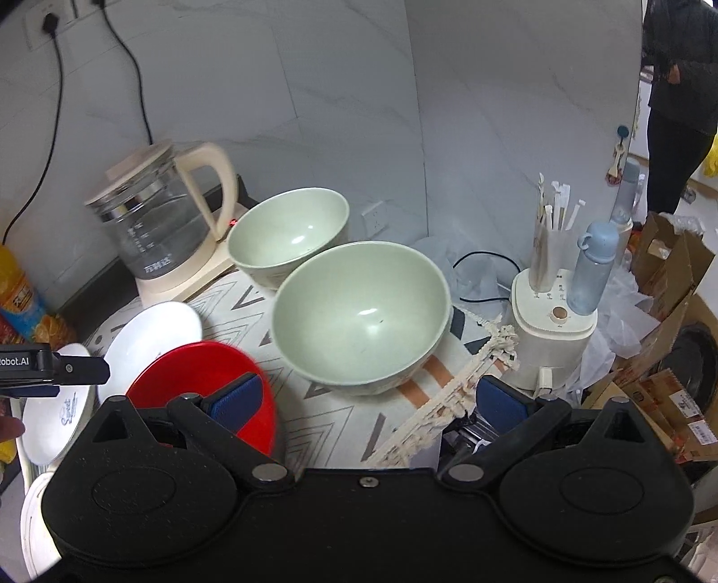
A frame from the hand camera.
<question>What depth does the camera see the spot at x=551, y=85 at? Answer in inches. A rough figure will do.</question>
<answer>21 inches</answer>
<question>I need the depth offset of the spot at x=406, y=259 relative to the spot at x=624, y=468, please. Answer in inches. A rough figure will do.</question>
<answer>10 inches</answer>
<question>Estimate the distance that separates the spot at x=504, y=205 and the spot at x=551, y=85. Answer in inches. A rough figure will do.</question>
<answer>15 inches</answer>
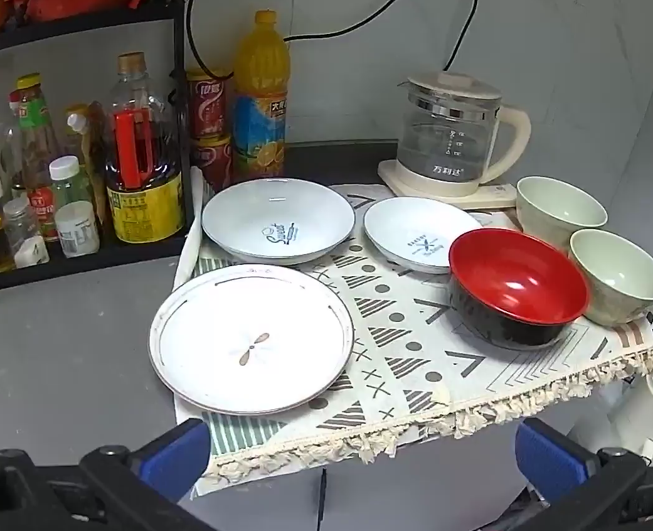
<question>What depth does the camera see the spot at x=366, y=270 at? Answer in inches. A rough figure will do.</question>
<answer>23 inches</answer>
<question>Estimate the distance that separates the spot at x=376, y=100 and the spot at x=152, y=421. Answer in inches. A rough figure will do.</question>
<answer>25 inches</answer>
